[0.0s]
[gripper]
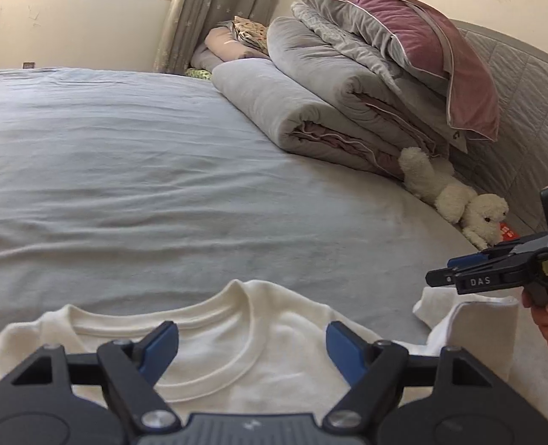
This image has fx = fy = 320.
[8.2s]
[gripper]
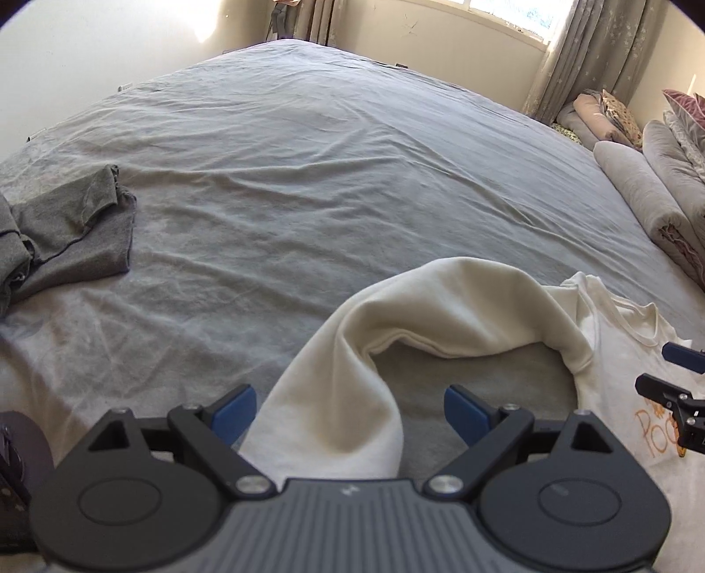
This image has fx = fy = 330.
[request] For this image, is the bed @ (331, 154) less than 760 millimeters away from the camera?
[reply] Yes
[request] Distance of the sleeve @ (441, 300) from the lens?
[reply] 219 millimeters
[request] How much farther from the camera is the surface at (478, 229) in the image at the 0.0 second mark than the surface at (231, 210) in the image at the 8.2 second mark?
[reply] 335 millimeters
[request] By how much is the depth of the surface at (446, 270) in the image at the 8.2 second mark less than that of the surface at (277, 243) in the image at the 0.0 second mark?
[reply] 129 millimeters
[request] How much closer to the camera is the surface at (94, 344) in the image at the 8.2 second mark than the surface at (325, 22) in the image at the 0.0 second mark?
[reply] 657 millimeters
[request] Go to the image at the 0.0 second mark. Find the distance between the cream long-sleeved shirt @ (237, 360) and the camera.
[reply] 208 millimeters
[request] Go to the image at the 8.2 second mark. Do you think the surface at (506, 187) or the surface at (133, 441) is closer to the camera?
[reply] The surface at (133, 441)
